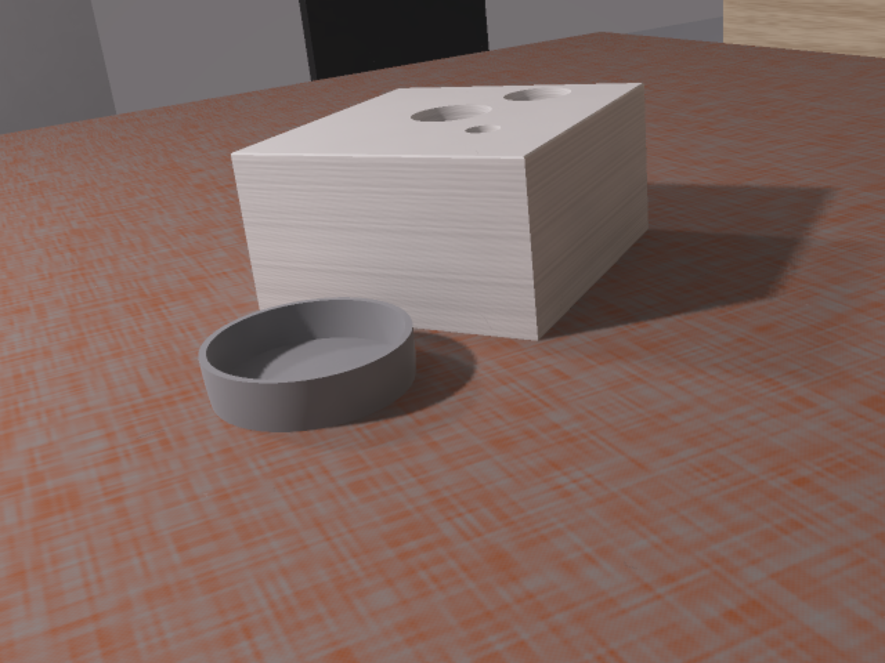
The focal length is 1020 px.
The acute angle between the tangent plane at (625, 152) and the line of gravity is 0°.
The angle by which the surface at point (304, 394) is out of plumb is 1°.
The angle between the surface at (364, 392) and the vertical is 3°.
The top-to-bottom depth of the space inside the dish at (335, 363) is 1 cm.
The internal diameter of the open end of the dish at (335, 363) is 5 cm.
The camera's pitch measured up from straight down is 68°.
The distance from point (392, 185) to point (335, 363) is 5 cm.
